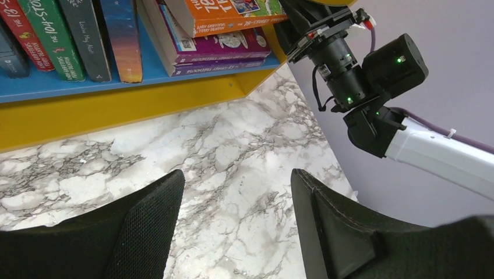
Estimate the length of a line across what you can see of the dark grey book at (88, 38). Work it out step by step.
True span ≈ 2.5 cm
Opposite edges: (75, 43), (100, 34)
Span in pixels = √((100 − 75)² + (43 − 34)²) = 27 px
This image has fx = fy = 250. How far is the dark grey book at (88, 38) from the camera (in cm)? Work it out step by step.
Distance from the camera = focal length × true span / span in pixels = 250 × 2.5 / 27 = 23.1 cm
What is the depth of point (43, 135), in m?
0.353
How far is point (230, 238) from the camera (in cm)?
47.6
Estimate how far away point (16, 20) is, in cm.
20.2
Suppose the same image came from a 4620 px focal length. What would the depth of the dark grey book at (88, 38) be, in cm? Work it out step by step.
Distance from the camera = focal length × true span / span in pixels = 4620 × 2.5 / 27 = 427.8 cm
